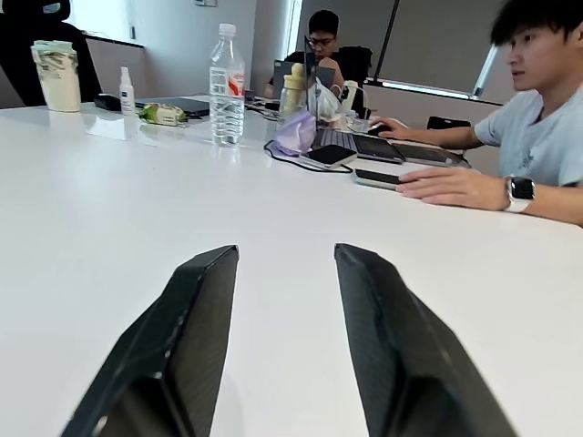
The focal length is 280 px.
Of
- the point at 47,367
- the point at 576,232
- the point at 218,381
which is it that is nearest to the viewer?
the point at 218,381

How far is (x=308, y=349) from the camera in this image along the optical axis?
0.178 metres

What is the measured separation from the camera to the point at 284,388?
6.06 inches

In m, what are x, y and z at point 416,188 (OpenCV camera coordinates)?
(0.214, -0.077, 0.469)

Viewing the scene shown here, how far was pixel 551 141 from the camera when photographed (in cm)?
59.6

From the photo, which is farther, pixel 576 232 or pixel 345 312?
pixel 576 232

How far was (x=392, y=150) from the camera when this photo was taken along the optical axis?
0.778m

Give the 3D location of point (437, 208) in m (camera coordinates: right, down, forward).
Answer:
(0.239, -0.043, 0.450)

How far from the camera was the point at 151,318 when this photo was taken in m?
0.061

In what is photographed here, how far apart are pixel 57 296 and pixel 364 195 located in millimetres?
402

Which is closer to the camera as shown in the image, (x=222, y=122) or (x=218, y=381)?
(x=218, y=381)

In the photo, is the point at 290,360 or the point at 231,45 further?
the point at 231,45

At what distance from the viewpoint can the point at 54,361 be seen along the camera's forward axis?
150 mm

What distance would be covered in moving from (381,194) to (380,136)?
1.937 ft

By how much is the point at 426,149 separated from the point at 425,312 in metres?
0.956

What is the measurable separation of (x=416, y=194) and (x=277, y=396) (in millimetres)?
414

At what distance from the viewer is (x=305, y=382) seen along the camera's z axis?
158 mm

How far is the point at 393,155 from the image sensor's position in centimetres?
71.9

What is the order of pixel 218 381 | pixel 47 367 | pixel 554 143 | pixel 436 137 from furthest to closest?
pixel 436 137, pixel 554 143, pixel 47 367, pixel 218 381

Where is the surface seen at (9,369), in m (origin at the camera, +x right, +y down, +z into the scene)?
(-0.149, 0.071, 0.142)

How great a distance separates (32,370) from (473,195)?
550mm

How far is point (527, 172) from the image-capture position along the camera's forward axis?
2.209ft

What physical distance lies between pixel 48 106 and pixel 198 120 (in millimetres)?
336
